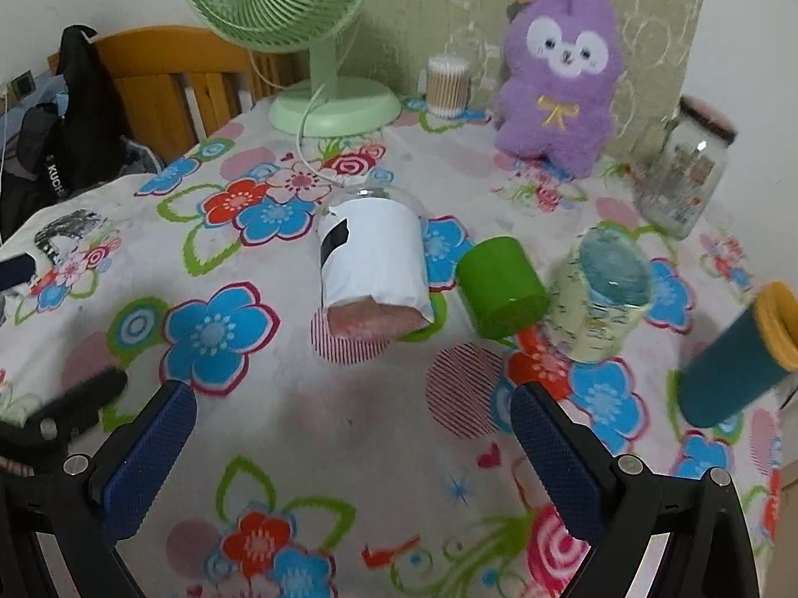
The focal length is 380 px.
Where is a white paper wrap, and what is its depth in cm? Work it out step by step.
Pixel: (378, 263)
Edge pixels: (322, 264), (424, 257)
Size in the image = √((424 - 322)² + (264 - 257)²) = 102 px
True size ≈ 5.7 cm
Depth = focal length · true size / size in the image = 380 · 5.7 / 102 = 21.2 cm
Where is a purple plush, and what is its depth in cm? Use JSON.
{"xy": [564, 60], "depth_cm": 29.2}
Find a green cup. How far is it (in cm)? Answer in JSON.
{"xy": [503, 293], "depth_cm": 20.4}
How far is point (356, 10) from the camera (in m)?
0.289
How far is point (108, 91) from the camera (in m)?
0.691
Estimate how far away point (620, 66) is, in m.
0.281
